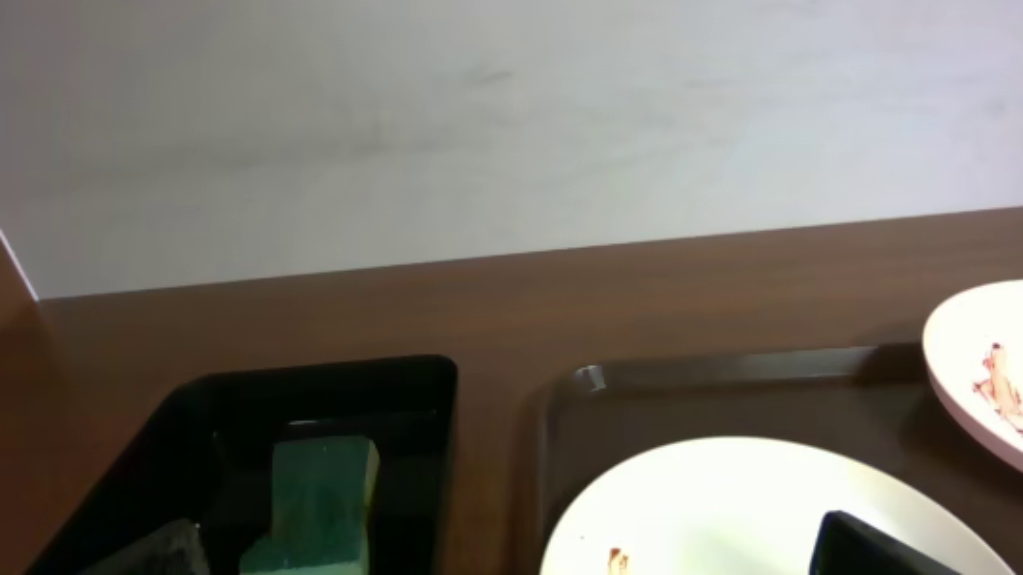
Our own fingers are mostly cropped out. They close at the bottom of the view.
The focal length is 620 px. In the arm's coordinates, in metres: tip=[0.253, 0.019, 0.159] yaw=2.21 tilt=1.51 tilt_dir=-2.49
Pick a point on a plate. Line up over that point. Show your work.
Plate: pixel (709, 509)
Going straight down, the gripper lands: below the image
Offset right in the image ≈ 0.081 m
Offset up in the image ≈ 0.159 m
Image right, in the arm's axes = (cos(yaw), sin(yaw)) = (cos(2.21), sin(2.21)) = (-0.597, 0.803)
Image up, in the arm's axes = (-sin(yaw), cos(yaw)) = (-0.803, -0.597)
Move = offset right · image right + offset up · image up = 0.081 · (-0.597, 0.803) + 0.159 · (-0.803, -0.597) = (-0.176, -0.030) m
Target = tip + move = (0.253, 0.019) + (-0.176, -0.030) = (0.077, -0.011) m
Length of the move = √((-0.176)² + (-0.030)²) = 0.179 m
Lined up before the move (within 0.02 m)? 0.179 ≥ 0.02, so no
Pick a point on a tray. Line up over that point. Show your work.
Tray: pixel (189, 473)
Going straight down, the gripper lands: below the image
Offset right in the image ≈ -0.220 m
Offset up in the image ≈ 0.219 m
Image right, in the arm's axes = (cos(yaw), sin(yaw)) = (cos(2.21), sin(2.21)) = (-0.597, 0.803)
Image up, in the arm's axes = (-sin(yaw), cos(yaw)) = (-0.803, -0.597)
Move = offset right · image right + offset up · image up = -0.220 · (-0.597, 0.803) + 0.219 · (-0.803, -0.597) = (-0.045, -0.307) m
Target = tip + move = (0.253, 0.019) + (-0.045, -0.307) = (0.208, -0.288) m
Length of the move = √((-0.045)² + (-0.307)²) = 0.310 m
Lined up before the move (within 0.02 m)? 0.310 ≥ 0.02, so no
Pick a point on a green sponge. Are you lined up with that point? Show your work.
Green sponge: pixel (303, 568)
Going straight down, the gripper lands: below the image
Offset right in the image ≈ -0.109 m
Offset up in the image ≈ 0.120 m
Image right, in the arm's axes = (cos(yaw), sin(yaw)) = (cos(2.21), sin(2.21)) = (-0.597, 0.803)
Image up, in the arm's axes = (-sin(yaw), cos(yaw)) = (-0.803, -0.597)
Move = offset right · image right + offset up · image up = -0.109 · (-0.597, 0.803) + 0.120 · (-0.803, -0.597) = (-0.031, -0.159) m
Target = tip + move = (0.253, 0.019) + (-0.031, -0.159) = (0.222, -0.140) m
Length of the move = √((-0.031)² + (-0.159)²) = 0.162 m
Lined up (within 0.02 m)? 0.162 ≥ 0.02, so no
